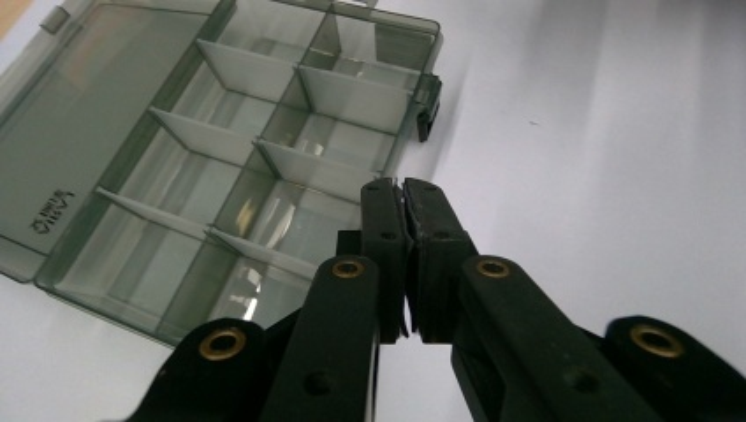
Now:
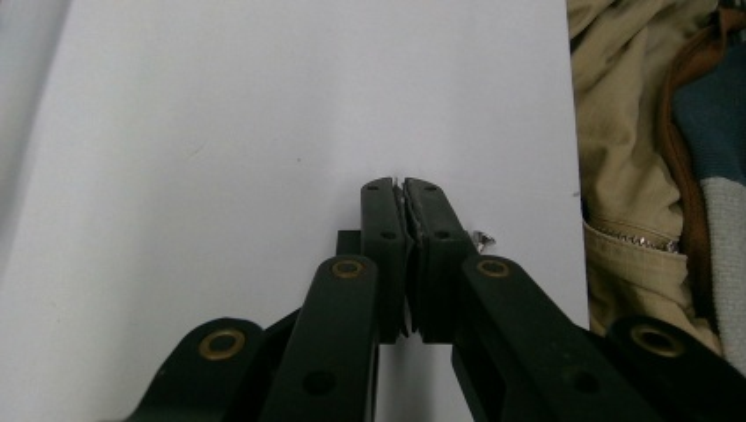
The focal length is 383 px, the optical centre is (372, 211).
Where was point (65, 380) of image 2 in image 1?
out of view
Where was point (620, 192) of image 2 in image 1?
out of view
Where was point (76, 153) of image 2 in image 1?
hidden
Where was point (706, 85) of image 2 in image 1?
out of view
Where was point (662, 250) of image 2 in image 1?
out of view
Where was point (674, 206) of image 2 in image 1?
out of view
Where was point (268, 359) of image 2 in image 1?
on the gripper
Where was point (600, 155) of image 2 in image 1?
out of view
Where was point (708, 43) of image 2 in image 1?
out of view
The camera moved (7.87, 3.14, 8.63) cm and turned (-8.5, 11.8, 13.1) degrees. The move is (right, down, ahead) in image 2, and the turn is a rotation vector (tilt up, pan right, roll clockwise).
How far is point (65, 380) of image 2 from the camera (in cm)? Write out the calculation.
Match in image 1: out of view, so can't triangulate
Depth ≈ 9.8 cm
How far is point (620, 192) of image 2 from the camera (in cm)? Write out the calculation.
Match in image 1: out of view, so can't triangulate
Depth ≈ 16.6 cm
